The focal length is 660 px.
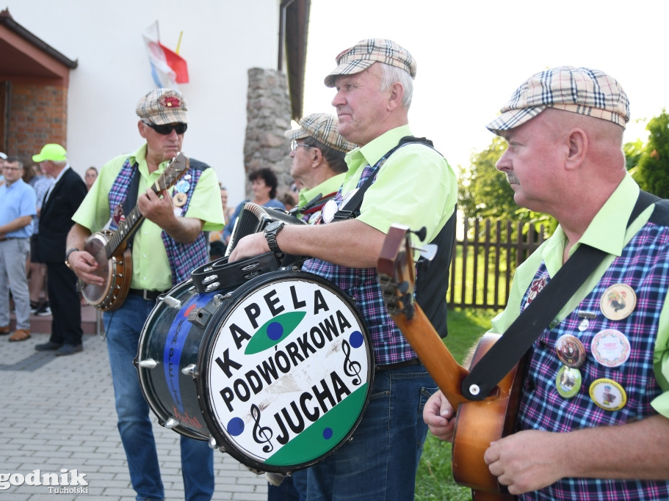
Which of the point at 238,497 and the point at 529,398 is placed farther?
the point at 238,497

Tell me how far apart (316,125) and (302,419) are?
63.9 inches

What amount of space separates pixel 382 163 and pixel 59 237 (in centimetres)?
633

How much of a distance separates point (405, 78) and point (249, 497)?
2.92 m

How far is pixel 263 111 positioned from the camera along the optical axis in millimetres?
11565

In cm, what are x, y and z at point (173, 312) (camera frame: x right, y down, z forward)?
(-60, 23, 243)

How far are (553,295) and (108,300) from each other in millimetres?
2577

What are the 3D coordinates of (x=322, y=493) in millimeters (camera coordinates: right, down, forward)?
(-44, 864, 2330)

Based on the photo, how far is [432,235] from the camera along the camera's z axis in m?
2.15

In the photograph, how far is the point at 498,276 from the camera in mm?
11715

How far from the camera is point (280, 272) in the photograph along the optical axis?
6.85 feet

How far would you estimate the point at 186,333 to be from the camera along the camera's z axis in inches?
86.7

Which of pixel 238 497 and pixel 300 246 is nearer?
pixel 300 246

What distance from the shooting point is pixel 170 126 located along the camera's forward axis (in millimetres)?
3612

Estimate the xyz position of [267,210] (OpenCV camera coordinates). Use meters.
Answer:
(-0.27, -0.16, 2.67)

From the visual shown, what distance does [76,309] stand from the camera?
7586 mm

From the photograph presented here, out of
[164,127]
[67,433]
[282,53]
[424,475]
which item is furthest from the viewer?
[282,53]

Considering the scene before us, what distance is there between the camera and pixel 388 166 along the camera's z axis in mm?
2085

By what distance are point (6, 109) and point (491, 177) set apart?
1536 cm

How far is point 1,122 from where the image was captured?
37.0ft

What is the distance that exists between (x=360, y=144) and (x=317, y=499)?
1.29m

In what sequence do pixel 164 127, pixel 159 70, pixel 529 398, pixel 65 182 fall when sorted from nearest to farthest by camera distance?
pixel 529 398 < pixel 164 127 < pixel 65 182 < pixel 159 70

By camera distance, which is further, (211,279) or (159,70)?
(159,70)
